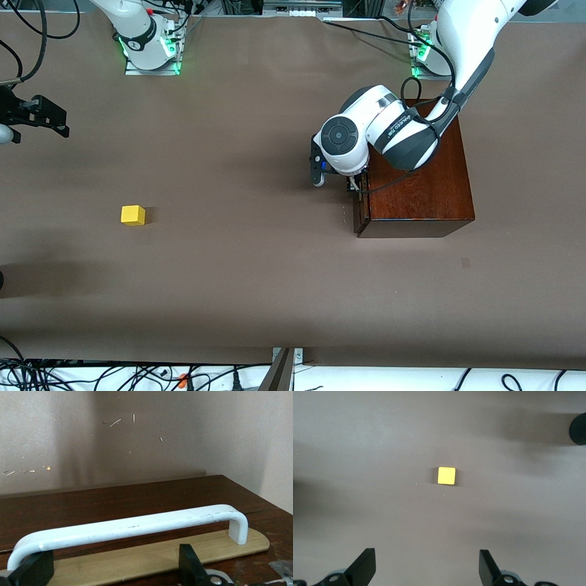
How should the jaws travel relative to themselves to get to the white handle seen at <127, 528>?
About 9 mm right, 26 mm up and 25 mm back.
